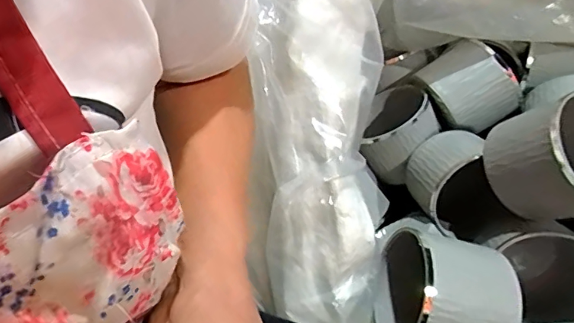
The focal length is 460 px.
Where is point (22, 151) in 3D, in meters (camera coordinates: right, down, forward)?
(-0.092, -0.003, 0.149)

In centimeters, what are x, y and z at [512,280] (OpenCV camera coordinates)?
(18.1, 9.7, 41.9)

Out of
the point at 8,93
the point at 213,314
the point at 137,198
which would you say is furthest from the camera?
the point at 213,314

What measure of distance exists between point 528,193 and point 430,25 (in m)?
0.216

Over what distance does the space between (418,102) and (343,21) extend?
0.626 feet

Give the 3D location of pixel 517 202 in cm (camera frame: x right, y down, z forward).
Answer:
(21.5, 3.8, 48.4)

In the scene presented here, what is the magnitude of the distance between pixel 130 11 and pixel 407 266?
1.209 ft

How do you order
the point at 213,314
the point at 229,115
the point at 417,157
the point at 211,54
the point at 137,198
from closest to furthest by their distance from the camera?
the point at 137,198
the point at 213,314
the point at 211,54
the point at 229,115
the point at 417,157

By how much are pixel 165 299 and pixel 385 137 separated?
1.334 ft

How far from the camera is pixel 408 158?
0.591 metres

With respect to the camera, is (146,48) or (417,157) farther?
(417,157)

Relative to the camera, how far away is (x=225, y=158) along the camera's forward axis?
0.303 metres

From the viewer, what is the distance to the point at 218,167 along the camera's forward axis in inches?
11.64

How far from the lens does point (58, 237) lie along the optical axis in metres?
0.149

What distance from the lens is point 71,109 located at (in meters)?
0.162

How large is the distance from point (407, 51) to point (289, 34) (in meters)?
0.306

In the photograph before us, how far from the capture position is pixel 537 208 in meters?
0.471

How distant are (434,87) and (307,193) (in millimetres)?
255

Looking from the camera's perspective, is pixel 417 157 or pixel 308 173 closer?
pixel 308 173

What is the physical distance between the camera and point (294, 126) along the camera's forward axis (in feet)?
1.433

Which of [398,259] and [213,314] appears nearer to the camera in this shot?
[213,314]

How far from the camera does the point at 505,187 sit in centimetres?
48.2

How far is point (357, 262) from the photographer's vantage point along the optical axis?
0.433 m
